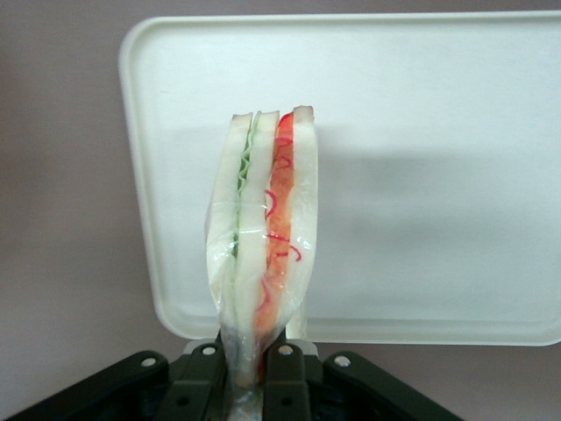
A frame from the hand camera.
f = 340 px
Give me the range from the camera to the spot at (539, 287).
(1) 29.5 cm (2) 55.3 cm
1
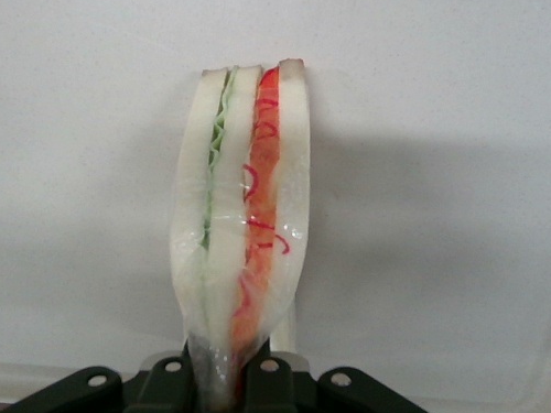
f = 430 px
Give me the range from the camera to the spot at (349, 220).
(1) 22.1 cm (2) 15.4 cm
1
